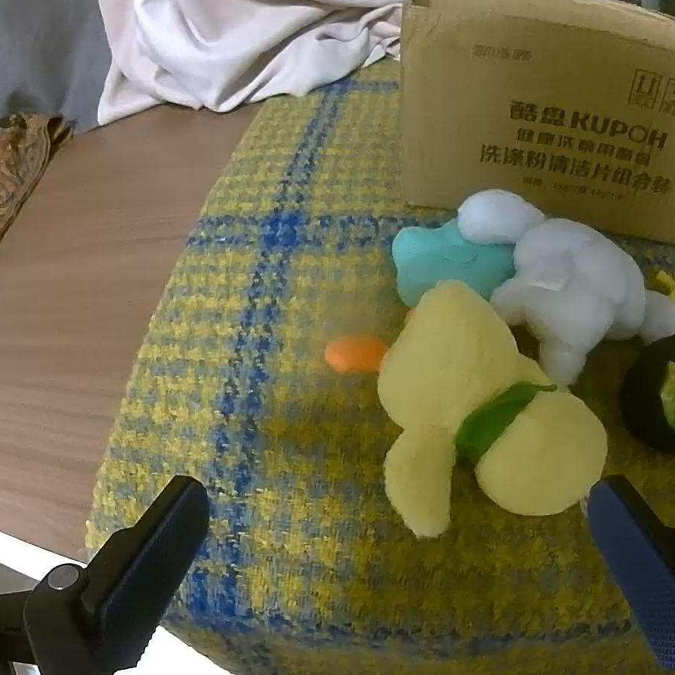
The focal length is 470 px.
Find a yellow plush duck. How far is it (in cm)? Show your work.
Position in the image: (480, 424)
Endpoints: (387, 350), (543, 515)
Apparent span = sqrt((543 - 387)^2 + (515 - 350)^2) = 227 px
True span ≈ 9.7 cm
Depth = focal length * true span / apparent span = 470 * 9.7 / 227 = 20.1 cm
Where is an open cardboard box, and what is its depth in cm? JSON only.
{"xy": [571, 129], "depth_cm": 25.1}
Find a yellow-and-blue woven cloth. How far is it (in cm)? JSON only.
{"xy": [268, 303], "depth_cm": 28.5}
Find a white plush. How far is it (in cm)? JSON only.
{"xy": [578, 288], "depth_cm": 20.4}
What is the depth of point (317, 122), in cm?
42.6
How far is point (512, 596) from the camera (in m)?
0.18
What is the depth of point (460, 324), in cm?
19.2
